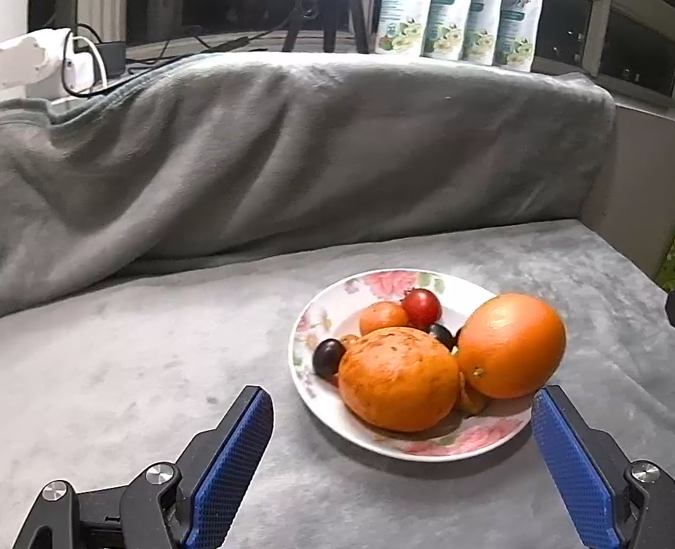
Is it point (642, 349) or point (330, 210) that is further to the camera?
point (330, 210)

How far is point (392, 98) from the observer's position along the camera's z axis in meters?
0.36

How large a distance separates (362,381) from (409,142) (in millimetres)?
265

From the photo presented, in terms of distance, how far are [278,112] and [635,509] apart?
0.36 metres

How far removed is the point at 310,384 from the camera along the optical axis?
253 mm

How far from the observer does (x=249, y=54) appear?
33.1 centimetres

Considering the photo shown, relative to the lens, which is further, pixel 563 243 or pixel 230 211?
pixel 563 243

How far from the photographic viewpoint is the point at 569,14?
1046mm

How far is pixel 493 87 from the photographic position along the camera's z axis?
1.236 ft

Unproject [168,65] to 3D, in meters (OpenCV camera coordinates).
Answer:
(-0.162, -0.188, 0.313)

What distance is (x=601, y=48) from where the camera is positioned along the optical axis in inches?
42.81

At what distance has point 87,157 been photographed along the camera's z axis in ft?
0.98

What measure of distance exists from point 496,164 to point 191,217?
0.34 m

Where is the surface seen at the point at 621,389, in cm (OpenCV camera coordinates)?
(22.1, 9.2, 25.2)

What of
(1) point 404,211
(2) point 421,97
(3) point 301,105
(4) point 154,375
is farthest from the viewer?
(1) point 404,211

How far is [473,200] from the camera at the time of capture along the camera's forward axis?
450 millimetres

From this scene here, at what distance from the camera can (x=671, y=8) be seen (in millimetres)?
992

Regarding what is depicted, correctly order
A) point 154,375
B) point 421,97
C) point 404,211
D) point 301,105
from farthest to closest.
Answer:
point 404,211, point 421,97, point 301,105, point 154,375

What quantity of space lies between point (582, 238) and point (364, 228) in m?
0.29

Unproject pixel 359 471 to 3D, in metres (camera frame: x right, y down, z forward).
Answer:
(0.010, 0.118, 0.222)

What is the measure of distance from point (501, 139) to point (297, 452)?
383 mm

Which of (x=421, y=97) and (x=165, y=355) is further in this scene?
(x=421, y=97)

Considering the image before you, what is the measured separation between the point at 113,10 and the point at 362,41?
85.6 centimetres
